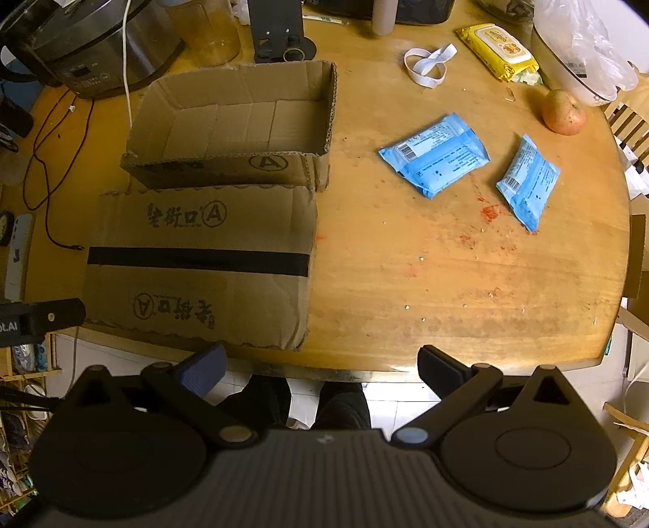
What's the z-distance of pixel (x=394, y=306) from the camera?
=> Roughly 296 mm
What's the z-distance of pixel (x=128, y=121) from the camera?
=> Roughly 340 mm
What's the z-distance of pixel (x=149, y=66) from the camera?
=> Roughly 296 mm
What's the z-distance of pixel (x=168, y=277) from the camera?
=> Roughly 221 mm
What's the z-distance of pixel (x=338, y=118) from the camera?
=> Roughly 327 mm
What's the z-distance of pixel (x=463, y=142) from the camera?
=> Roughly 308 mm
